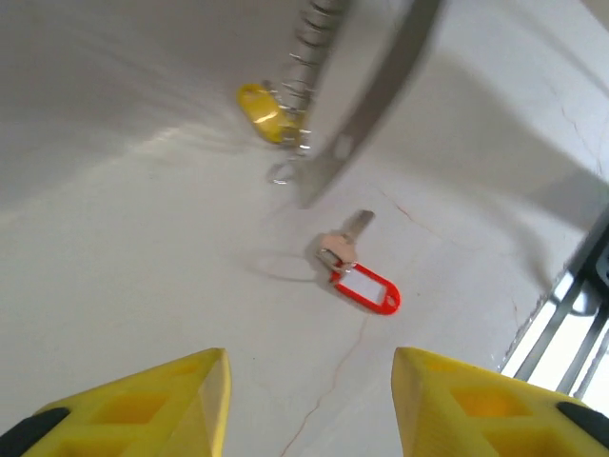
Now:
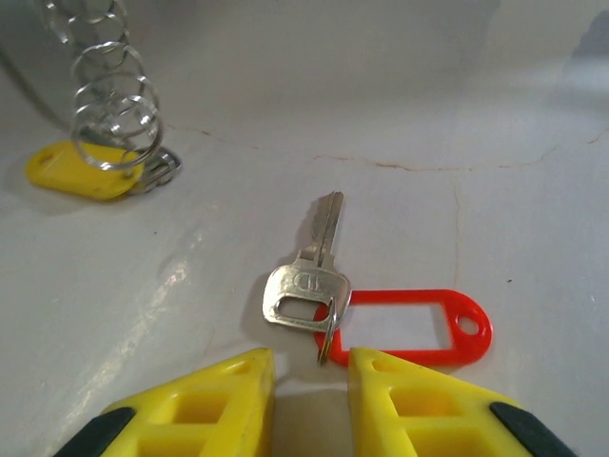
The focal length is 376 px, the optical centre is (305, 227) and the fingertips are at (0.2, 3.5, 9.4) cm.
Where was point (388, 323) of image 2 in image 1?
[363, 283]
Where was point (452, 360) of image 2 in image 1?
[377, 310]
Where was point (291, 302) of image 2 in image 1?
[328, 252]
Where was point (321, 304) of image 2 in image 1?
[340, 260]
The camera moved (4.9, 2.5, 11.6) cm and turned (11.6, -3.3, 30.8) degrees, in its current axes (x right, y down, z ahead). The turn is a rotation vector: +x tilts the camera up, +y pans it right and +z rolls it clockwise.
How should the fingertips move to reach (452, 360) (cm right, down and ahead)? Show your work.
Same point in image 1: (377, 310)
Lens distortion: small, but the point shifts too little to triangulate reliably
Depth ~ 9.8 cm
Right of the camera = (x - centre x) * depth / focal length = (452 - 305) * 9.8 / 376 = 3.8 cm
Down from the camera = (y - centre y) * depth / focal length = (360 - 227) * 9.8 / 376 = 3.5 cm
Offset = (right, down, depth) - fingertips = (3.8, 3.5, 9.8) - (0.2, 3.5, 9.4) = (3.6, 0.0, 0.4) cm
Would closing now pinch that exact spot? maybe
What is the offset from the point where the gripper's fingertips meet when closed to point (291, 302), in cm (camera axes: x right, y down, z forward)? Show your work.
Same point in image 1: (328, 252)
Lens distortion: small
With the camera's turn undone = (328, 252) rotated by (-11.6, 3.3, -30.8) degrees = (380, 305)
Disparity in x = 380 - 291 = 89 px
Pixels from centre = 380 - 305 = 75 px
Depth = (focal length * move right - pixels from centre * move ahead) / disparity = (376 * 4.9 - 75 * 11.6) / 89 = (1842.4 - 870) / 89 = 972.4 / 89 = 10.9 cm
Right of the camera = (x - centre x) * depth / focal length = (291 - 305) * 10.9 / 376 = -0.4 cm
Down from the camera = (y - centre y) * depth / focal length = (302 - 227) * 10.9 / 376 = 2.2 cm
Offset = (right, down, depth) - fingertips = (-0.4, 2.2, 10.9) - (0.2, 3.5, 9.4) = (-0.6, -1.3, 1.5) cm
Would closing now pinch that exact spot? no
